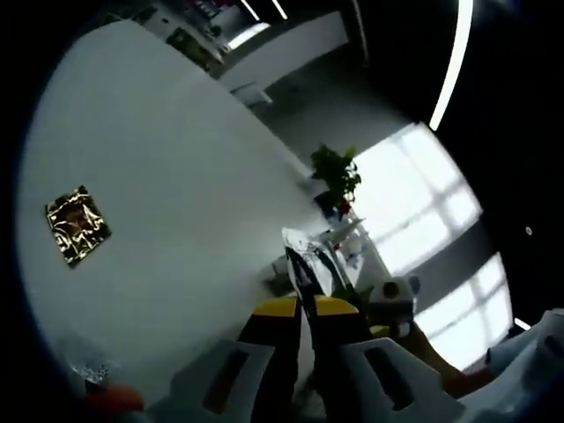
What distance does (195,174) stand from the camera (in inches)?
10.86

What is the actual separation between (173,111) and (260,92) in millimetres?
951

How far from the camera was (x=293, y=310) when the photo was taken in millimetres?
91

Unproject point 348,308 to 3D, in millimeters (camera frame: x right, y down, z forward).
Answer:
(25, 48, 86)

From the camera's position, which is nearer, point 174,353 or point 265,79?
point 174,353

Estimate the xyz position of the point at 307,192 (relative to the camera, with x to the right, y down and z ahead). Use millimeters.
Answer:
(46, -145, 1127)

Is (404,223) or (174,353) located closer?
(174,353)

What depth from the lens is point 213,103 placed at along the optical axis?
20.63 inches

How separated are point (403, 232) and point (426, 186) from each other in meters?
0.748

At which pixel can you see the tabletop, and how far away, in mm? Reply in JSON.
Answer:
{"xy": [167, 159], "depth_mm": 226}

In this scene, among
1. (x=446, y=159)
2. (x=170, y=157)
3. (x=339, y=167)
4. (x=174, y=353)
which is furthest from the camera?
(x=446, y=159)

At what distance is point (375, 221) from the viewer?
2392 mm

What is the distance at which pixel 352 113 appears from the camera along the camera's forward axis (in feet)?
8.393

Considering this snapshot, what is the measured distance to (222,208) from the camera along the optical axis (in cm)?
30.0

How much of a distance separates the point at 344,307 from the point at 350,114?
10.115 ft

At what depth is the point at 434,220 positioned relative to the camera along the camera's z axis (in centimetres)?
210.2

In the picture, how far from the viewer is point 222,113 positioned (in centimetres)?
55.5

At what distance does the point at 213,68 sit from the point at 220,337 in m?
3.058
